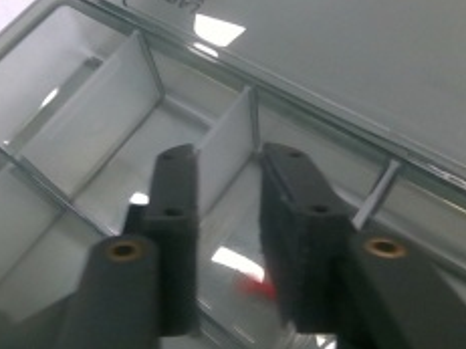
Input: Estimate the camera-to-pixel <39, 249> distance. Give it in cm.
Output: 16.4
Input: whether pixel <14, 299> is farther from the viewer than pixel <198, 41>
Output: No
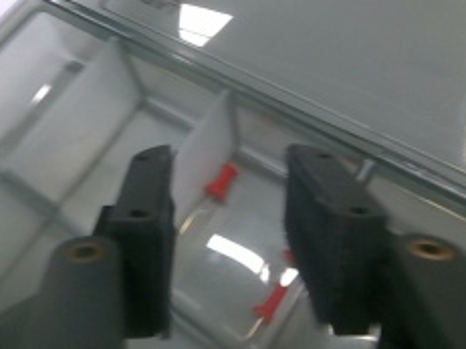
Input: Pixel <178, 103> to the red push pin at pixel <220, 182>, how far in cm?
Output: 4.3
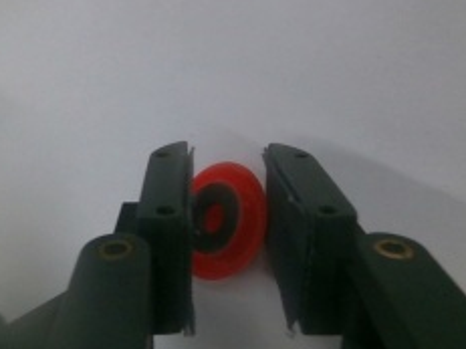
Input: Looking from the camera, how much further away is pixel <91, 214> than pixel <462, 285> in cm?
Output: 2.9
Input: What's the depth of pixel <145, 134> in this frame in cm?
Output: 13.7
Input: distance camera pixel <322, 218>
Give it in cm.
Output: 7.3
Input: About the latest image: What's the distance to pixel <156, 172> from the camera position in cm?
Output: 8.9
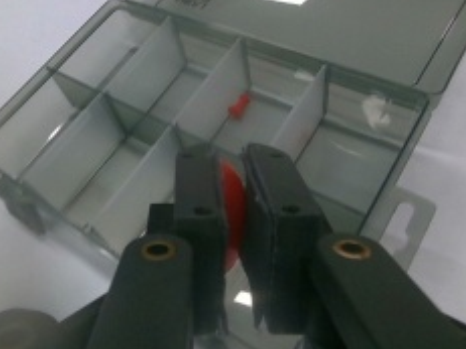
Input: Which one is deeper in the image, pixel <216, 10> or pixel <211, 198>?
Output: pixel <216, 10>
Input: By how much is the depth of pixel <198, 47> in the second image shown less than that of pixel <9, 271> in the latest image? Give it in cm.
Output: 3.2
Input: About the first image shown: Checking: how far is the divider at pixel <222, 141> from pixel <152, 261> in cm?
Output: 7.8
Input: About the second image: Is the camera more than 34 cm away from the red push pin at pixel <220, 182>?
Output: No
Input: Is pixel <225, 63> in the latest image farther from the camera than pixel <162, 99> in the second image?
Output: Yes
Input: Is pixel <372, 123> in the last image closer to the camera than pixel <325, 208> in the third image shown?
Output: No
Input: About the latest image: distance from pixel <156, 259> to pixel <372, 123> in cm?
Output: 19.5
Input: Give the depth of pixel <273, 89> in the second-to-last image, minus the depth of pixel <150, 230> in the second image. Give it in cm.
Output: 5.7
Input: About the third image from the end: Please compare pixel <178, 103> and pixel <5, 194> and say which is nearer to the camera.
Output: pixel <5, 194>
